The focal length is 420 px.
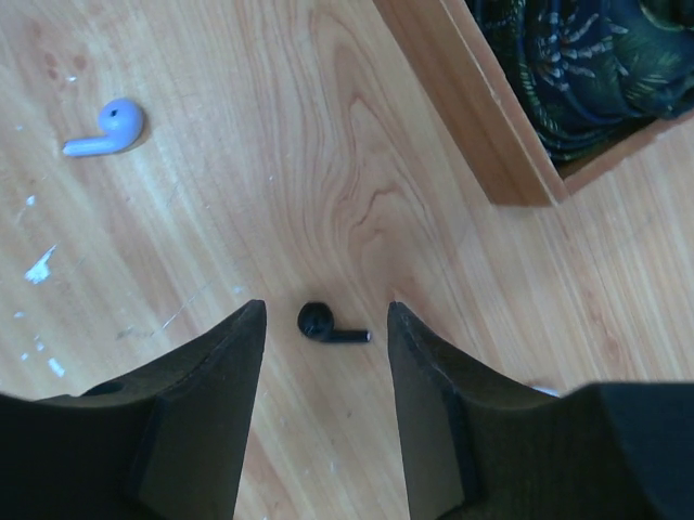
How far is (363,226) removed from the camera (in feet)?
0.60

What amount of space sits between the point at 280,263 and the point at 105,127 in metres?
0.09

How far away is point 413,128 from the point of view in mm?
179

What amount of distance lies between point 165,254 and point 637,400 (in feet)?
0.57

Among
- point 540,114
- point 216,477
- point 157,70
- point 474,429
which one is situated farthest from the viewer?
point 157,70

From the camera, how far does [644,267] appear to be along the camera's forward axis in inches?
7.79

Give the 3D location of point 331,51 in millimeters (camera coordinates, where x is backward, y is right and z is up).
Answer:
(-172, -5, 84)

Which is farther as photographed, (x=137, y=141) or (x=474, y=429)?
(x=137, y=141)

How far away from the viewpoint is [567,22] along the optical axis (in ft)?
0.40

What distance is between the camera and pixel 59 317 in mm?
175

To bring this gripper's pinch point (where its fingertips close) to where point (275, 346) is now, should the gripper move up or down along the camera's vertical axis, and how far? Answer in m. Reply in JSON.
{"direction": "down", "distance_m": 0.020}

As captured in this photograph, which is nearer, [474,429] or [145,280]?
[474,429]

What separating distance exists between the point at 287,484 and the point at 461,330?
4.24 inches

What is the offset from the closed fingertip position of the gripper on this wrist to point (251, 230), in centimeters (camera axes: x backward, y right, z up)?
(-2.9, -3.3, 3.1)

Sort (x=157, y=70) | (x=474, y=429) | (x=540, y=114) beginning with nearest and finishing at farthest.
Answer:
(x=474, y=429), (x=540, y=114), (x=157, y=70)

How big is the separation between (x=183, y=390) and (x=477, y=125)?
13.1 cm

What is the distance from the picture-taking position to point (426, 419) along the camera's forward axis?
82 millimetres

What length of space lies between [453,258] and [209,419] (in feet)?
0.43

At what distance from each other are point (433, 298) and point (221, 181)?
10.5 cm

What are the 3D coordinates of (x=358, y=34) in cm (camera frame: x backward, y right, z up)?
(-17.2, 0.6, 9.2)

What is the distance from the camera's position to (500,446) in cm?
5.1

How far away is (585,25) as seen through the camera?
119 mm

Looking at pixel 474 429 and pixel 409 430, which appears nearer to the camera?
pixel 474 429

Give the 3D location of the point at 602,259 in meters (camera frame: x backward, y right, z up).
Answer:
(-0.195, 0.121, -0.001)

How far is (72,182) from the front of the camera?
0.17 m

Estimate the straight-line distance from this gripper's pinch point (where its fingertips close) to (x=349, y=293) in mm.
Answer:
38

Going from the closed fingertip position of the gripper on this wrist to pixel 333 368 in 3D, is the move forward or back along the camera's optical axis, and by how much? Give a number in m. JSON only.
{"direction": "forward", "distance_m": 0.041}
